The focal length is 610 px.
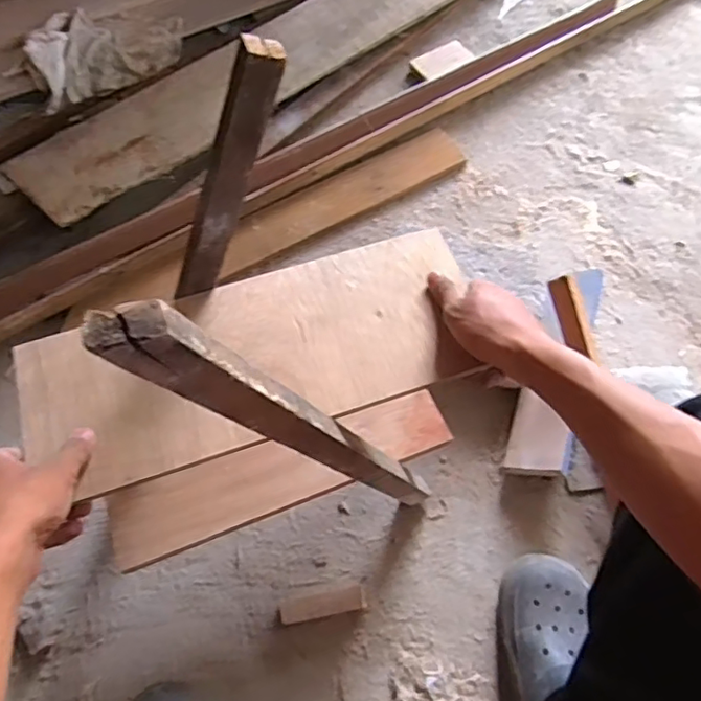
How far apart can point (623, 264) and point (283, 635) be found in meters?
0.734

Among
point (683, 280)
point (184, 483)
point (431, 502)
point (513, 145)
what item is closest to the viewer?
point (184, 483)

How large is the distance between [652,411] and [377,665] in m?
0.516

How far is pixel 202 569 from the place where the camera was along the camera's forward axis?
2.552 ft

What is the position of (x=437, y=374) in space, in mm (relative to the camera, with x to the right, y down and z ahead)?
(75, 20, 523)

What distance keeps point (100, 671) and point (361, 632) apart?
1.020 ft

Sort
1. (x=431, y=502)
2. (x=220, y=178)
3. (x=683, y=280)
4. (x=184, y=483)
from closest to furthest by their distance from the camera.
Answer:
(x=220, y=178), (x=184, y=483), (x=431, y=502), (x=683, y=280)

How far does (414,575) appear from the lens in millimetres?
774

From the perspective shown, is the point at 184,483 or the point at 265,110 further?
the point at 184,483

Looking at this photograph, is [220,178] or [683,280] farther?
[683,280]

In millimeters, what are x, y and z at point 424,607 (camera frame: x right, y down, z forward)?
(91, 318, 757)

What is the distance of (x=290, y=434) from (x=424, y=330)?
0.547 ft

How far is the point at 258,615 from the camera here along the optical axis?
75.2 cm

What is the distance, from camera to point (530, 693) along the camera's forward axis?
0.649 m

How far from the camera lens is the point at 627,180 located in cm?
103.8

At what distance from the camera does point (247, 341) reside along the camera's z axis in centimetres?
53.4

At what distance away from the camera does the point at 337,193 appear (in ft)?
3.321

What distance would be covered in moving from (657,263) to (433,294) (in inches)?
23.03

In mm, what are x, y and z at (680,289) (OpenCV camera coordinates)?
(508, -94, 940)

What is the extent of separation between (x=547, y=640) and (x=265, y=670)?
1.076ft

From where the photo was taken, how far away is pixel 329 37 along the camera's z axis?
1.117 m

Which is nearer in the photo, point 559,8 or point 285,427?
point 285,427

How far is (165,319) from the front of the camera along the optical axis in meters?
0.287
